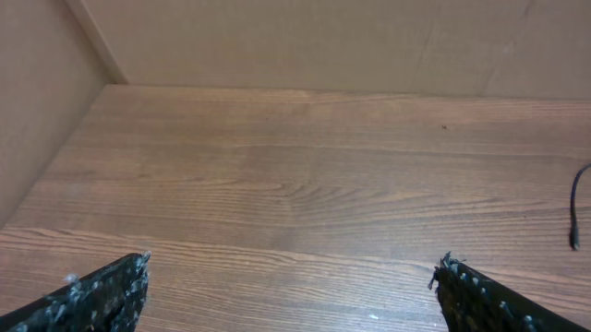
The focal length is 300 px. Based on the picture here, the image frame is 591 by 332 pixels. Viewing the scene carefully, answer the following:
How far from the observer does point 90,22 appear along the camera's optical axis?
623 mm

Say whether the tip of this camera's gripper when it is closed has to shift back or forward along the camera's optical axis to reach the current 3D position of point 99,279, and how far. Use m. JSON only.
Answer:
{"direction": "back", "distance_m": 0.021}

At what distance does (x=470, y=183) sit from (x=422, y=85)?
0.240 meters

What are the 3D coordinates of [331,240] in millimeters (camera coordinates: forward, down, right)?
(473, 116, 55)

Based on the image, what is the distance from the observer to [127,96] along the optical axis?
704mm

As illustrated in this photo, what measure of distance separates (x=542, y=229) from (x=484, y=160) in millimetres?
144

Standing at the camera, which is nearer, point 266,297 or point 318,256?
point 266,297

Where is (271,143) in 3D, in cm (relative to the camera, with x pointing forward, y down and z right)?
(59.7, -4.7, -4.9)

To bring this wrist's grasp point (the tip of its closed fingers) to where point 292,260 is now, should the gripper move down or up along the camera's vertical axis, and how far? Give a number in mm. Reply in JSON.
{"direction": "down", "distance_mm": 109}

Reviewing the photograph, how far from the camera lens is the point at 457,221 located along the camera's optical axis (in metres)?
0.480

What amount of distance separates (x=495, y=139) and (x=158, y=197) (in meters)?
0.642

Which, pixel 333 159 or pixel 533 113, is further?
pixel 533 113

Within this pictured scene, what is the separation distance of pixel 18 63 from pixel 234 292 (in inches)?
22.33

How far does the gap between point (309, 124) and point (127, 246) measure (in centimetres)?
39.5

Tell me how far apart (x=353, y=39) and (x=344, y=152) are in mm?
221

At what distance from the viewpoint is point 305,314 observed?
1.352 ft

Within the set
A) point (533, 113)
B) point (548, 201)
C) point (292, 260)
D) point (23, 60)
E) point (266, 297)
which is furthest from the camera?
point (533, 113)

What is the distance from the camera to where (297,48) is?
608 millimetres

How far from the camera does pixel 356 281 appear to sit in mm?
434

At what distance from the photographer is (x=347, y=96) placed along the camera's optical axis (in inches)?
26.26

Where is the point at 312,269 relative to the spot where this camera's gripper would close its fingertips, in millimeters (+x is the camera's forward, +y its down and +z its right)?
(352, 120, 25)

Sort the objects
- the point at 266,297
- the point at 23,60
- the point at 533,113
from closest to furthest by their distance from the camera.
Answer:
the point at 266,297, the point at 23,60, the point at 533,113

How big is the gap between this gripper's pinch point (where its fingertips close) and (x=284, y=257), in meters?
0.380

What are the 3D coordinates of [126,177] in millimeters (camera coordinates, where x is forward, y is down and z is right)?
(564, 20, -321)

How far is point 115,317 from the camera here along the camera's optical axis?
79 mm

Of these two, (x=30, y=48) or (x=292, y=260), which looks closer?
(x=292, y=260)

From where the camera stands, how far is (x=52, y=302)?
0.063 meters
